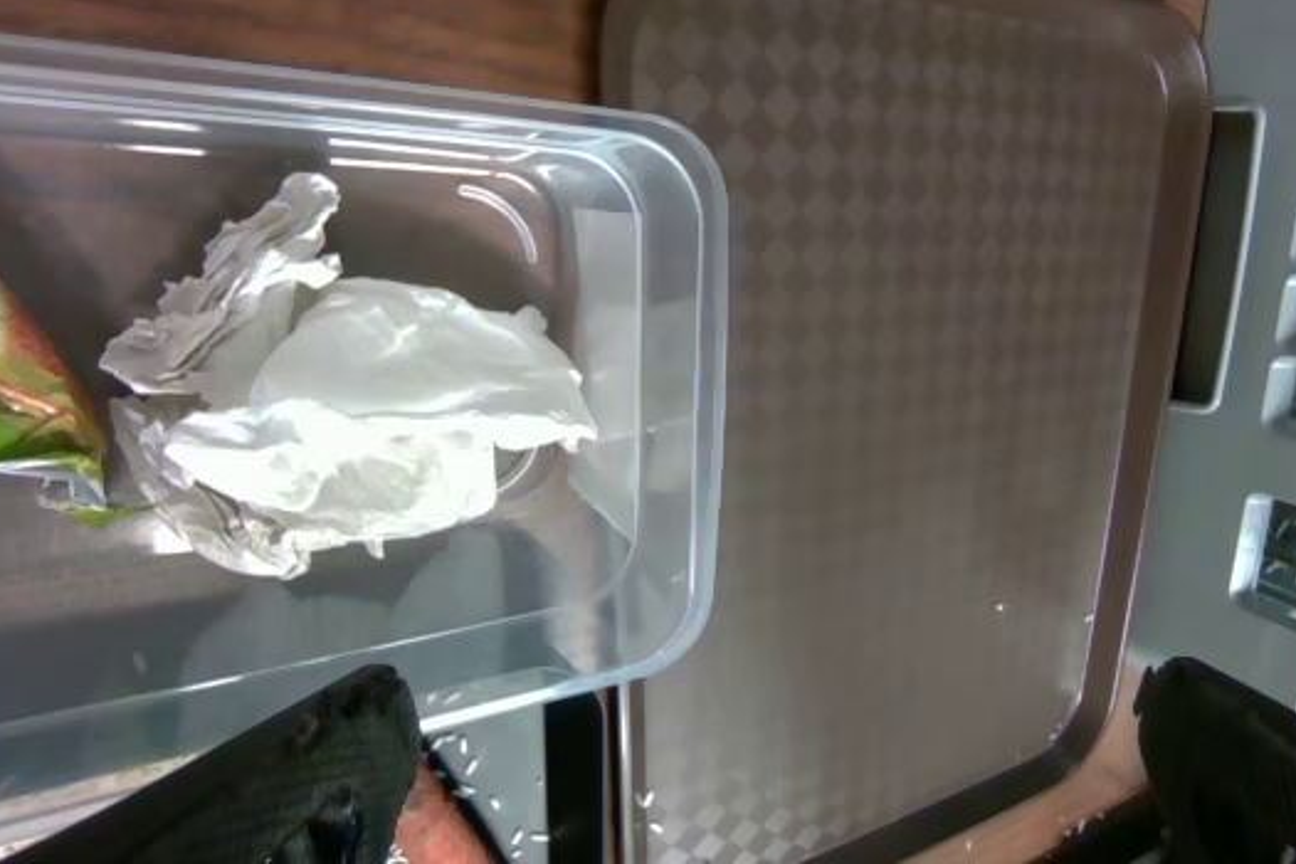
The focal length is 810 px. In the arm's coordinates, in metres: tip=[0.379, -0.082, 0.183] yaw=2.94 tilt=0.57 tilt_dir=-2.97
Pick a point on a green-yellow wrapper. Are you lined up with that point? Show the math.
Green-yellow wrapper: at (38, 430)
Where the gripper would land: (503, 437)
Offset right in the image ≈ -0.092 m
Offset up in the image ≈ 0.011 m
Image right, in the arm's axes = (cos(yaw), sin(yaw)) = (cos(2.94), sin(2.94)) = (-0.980, 0.200)
Image up, in the arm's axes = (-sin(yaw), cos(yaw)) = (-0.200, -0.980)
Move = offset right × image right + offset up × image up = -0.092 × (-0.980, 0.200) + 0.011 × (-0.200, -0.980) = (0.088, -0.029) m
New position = tip + move = (0.379, -0.082) + (0.088, -0.029) = (0.467, -0.111) m
Distance to move = √(0.088² + (-0.029)²) = 0.093 m
Lined up (within 0.02 m)? 0.093 ≥ 0.02, so no
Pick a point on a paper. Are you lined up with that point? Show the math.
Paper: at (312, 430)
Where the gripper would land: (503, 437)
Offset right in the image ≈ -0.042 m
Offset up in the image ≈ 0.009 m
Image right, in the arm's axes = (cos(yaw), sin(yaw)) = (cos(2.94), sin(2.94)) = (-0.980, 0.200)
Image up, in the arm's axes = (-sin(yaw), cos(yaw)) = (-0.200, -0.980)
Move = offset right × image right + offset up × image up = -0.042 × (-0.980, 0.200) + 0.009 × (-0.200, -0.980) = (0.039, -0.017) m
New position = tip + move = (0.379, -0.082) + (0.039, -0.017) = (0.418, -0.099) m
Distance to move = √(0.039² + (-0.017)²) = 0.043 m
Lined up (within 0.02 m)? 0.043 ≥ 0.02, so no
